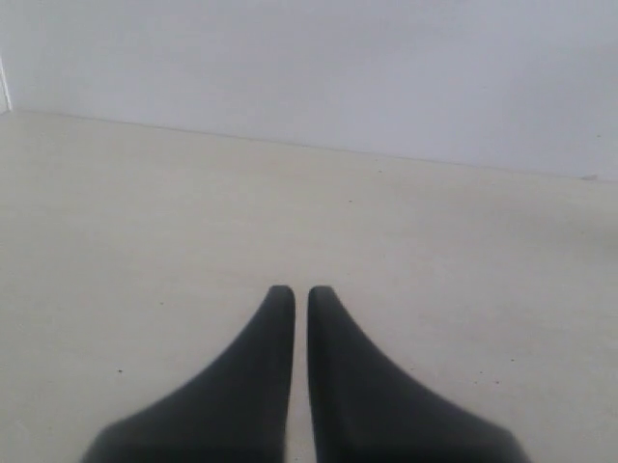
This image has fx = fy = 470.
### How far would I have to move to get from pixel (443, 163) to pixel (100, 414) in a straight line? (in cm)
About 54.4 cm apart.

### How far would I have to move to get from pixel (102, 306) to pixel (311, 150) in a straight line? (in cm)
About 38.1 cm apart.

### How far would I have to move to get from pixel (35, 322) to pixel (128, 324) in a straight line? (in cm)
About 6.6 cm apart.

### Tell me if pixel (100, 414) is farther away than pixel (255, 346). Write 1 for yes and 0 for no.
1

